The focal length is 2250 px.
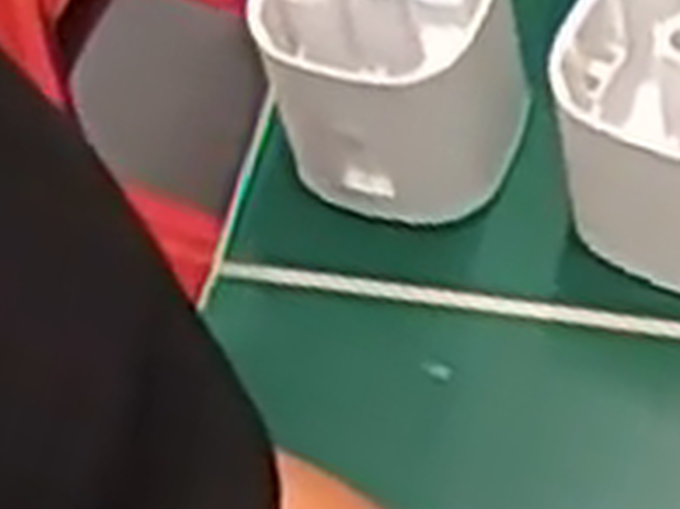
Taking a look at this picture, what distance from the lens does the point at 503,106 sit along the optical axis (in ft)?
1.747

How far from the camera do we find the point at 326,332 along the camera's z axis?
0.551 metres

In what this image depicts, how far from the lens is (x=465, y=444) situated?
1.737ft

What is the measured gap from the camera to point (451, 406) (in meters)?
0.535

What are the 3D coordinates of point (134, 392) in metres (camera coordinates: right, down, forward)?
(-0.037, 0.025, 0.413)

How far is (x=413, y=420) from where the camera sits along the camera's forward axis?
53.4 cm

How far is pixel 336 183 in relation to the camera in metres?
0.557

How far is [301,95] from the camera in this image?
531 mm

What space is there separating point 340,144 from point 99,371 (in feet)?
0.492

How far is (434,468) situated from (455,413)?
15 mm

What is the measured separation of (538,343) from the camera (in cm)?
54.3

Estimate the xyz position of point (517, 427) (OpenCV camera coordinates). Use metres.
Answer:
(0.042, 0.041, 0.530)

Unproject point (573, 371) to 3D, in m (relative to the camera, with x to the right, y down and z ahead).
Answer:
(0.056, 0.028, 0.540)

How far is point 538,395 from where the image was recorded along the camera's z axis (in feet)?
1.763

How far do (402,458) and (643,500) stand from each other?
0.188 feet
